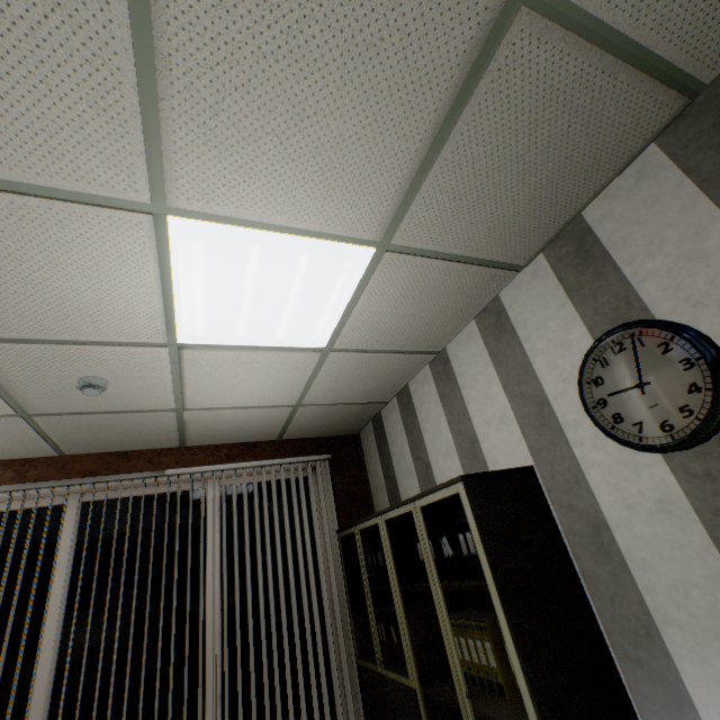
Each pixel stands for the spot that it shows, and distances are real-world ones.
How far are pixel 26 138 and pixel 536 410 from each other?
2.55 metres

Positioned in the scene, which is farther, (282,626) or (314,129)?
(282,626)

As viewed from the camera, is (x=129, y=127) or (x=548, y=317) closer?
(x=129, y=127)

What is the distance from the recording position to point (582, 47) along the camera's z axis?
1.22 m

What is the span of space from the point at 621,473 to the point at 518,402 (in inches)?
26.5

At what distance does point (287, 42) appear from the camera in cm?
106

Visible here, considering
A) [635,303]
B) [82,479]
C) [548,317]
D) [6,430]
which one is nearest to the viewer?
[635,303]

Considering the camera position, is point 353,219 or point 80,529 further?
point 80,529

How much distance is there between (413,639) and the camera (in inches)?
94.9

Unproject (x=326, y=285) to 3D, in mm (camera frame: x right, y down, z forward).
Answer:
(-185, -418, 2012)

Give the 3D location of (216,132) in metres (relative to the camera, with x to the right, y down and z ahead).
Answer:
(-0.49, -0.78, 1.23)

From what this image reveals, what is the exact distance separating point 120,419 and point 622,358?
346cm

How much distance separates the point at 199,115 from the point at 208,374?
5.83 feet

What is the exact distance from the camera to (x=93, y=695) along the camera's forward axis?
9.29 feet

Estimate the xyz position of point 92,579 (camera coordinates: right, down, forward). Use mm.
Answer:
(-2350, 1934, 3166)

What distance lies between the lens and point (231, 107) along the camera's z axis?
1.17 m

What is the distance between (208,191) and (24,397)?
7.00 feet

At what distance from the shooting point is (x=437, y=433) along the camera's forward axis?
120 inches

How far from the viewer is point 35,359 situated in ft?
6.84

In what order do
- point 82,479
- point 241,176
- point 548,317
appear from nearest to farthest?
point 241,176
point 548,317
point 82,479

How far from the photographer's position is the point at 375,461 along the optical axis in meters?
4.12

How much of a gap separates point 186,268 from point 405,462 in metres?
2.63

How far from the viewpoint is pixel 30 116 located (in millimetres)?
1092
